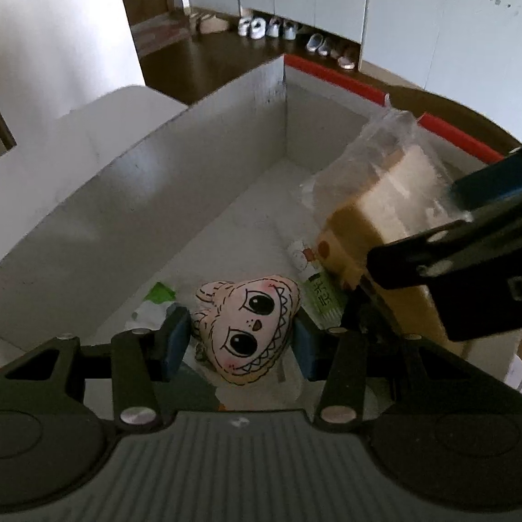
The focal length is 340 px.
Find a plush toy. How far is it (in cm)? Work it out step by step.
Pixel: (241, 327)
Edges: (242, 282), (253, 381)
Apparent size = √((253 - 242)² + (381 - 282)²) = 100 px
True size ≈ 4.4 cm
Depth = focal length × true size / apparent size = 340 × 4.4 / 100 = 15.0 cm
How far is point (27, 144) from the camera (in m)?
0.372
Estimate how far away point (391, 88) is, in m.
0.340
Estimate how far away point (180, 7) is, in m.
2.332
